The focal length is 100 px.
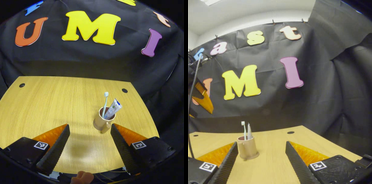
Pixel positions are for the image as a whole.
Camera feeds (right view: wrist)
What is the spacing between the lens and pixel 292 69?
0.784m

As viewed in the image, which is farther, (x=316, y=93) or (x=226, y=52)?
(x=226, y=52)

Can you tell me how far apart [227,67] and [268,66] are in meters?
0.435

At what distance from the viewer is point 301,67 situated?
31.14 inches

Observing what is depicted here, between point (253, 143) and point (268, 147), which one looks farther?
point (268, 147)

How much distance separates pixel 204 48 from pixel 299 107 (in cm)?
145.3

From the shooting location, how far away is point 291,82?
30.08 inches

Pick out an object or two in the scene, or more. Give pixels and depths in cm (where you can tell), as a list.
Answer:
- toothbrush (244,129)
- cup (247,147): 32.2 cm
- counter (267,170): 21.7 cm
- dark block (366,161)

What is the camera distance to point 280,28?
94.0cm

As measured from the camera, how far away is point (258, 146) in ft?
1.424

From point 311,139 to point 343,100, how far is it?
48.6 centimetres

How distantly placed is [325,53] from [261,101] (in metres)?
0.796

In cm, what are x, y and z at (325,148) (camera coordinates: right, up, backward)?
(20.6, -25.4, -31.2)

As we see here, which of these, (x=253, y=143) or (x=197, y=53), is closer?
(x=253, y=143)

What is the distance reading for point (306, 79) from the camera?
0.777 m

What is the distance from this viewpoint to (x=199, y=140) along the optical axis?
45.8 centimetres

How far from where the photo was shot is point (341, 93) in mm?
713

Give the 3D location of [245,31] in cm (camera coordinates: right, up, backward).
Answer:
(-37.6, 89.9, -94.9)
